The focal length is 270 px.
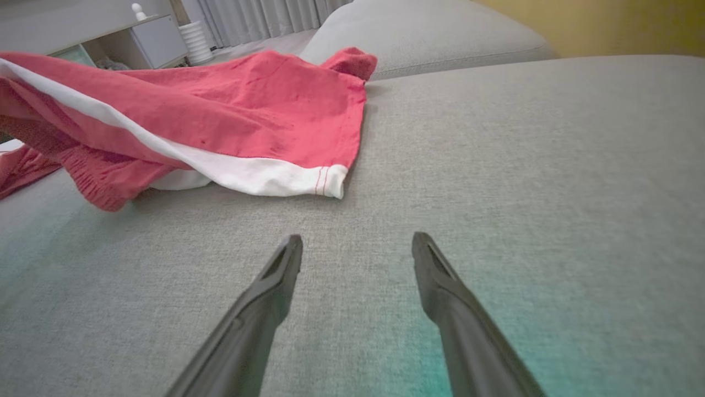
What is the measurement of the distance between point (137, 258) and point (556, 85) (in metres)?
0.368

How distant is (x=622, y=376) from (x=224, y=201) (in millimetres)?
225

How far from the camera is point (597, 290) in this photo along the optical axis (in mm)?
112

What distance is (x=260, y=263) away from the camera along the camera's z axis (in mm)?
150

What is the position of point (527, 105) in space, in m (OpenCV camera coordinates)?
(0.144, -0.095, 0.220)

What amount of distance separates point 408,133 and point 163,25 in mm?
3029

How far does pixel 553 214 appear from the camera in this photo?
0.457 ft

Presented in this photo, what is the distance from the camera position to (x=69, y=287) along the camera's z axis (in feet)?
0.547

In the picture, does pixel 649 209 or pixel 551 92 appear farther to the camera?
pixel 551 92

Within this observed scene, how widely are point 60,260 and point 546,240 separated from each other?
0.309 meters

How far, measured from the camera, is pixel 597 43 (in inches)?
16.77

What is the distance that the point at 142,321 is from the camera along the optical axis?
0.142 metres

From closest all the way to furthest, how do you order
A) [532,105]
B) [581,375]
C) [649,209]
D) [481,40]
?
[581,375] → [649,209] → [532,105] → [481,40]

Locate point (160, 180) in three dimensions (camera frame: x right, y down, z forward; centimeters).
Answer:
(-14.7, -3.1, 20.5)

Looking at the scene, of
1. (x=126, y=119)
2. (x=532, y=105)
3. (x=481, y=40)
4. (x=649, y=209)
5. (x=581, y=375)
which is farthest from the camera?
(x=481, y=40)

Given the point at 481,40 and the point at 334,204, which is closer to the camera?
the point at 334,204

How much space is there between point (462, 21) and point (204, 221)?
0.700 metres

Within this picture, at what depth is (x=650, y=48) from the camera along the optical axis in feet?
1.251

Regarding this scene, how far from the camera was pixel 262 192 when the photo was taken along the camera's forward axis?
0.597 ft

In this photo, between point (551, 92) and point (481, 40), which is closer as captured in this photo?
point (551, 92)

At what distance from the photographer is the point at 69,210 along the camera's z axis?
0.762 ft

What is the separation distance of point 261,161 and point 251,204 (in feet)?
0.101

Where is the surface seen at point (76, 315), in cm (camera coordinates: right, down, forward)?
(-16.2, 5.5, 15.2)
